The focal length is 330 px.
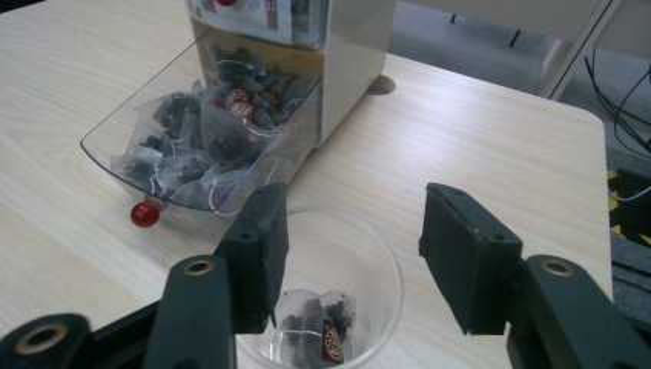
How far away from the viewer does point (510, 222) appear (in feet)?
0.888

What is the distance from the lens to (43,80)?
0.376m

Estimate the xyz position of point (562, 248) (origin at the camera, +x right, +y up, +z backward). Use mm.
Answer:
(184, -49, -256)

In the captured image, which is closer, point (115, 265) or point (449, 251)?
point (449, 251)

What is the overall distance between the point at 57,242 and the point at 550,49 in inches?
98.18

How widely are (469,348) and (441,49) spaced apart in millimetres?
2059

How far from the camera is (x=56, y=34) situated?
446mm

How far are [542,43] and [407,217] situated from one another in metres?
2.364

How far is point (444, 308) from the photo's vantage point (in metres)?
0.220

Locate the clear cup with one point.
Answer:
(330, 306)

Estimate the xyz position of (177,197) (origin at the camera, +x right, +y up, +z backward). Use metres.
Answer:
(-0.092, -0.008, -0.208)

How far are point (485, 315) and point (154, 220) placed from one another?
20.9cm

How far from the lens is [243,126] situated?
223 mm

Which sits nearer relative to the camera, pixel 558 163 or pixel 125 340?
pixel 125 340

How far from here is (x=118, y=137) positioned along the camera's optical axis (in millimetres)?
241

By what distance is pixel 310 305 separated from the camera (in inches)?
7.24

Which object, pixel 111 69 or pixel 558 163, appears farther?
pixel 111 69

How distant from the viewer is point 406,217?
26.9 centimetres
